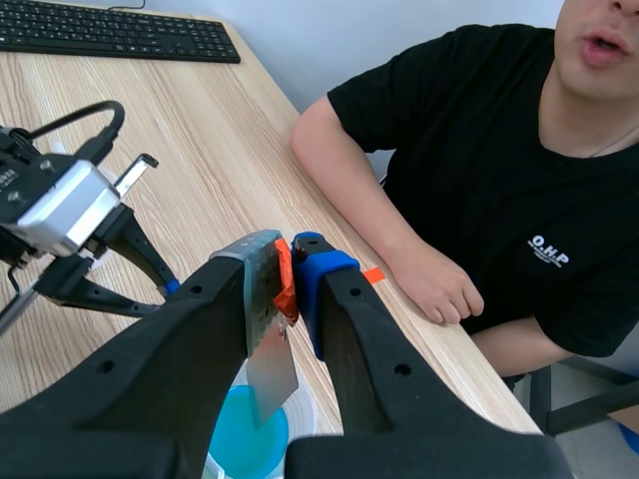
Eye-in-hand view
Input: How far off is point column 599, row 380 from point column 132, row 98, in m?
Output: ~1.82 metres
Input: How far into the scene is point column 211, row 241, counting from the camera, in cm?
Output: ~48 centimetres
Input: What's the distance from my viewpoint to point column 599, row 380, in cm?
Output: ~151 centimetres
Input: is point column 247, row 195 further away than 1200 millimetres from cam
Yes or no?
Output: no
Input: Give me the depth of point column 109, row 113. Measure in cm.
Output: ~54 centimetres
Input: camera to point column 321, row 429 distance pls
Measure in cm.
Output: ~39 centimetres
